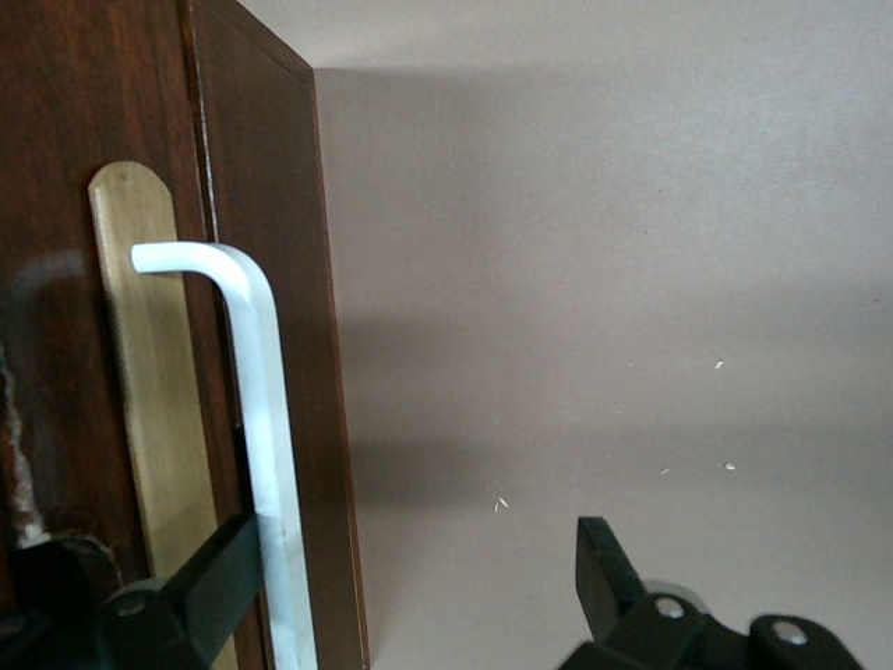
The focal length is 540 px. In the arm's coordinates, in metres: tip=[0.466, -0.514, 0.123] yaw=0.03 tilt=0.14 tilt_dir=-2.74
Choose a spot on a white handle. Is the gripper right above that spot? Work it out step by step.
White handle: pixel (230, 268)
Spot straight below the gripper: (463, 420)
Offset right in the image ~ -0.039 m
Offset up in the image ~ 0.084 m
Image right, in the arm's axes = (cos(yaw), sin(yaw)) = (cos(0.03), sin(0.03)) = (1.000, 0.030)
Image up, in the arm's axes = (-sin(yaw), cos(yaw)) = (-0.030, 1.000)
Move = offset right * image right + offset up * image up = -0.039 * (1.000, 0.030) + 0.084 * (-0.030, 1.000) = (-0.042, 0.083) m
New position = tip + move = (0.466, -0.514) + (-0.042, 0.083) = (0.424, -0.431) m
Distance to move = sqrt((-0.042)**2 + 0.083**2) = 0.093 m
Lined up (within 0.02 m)? 0.093 >= 0.02, so no
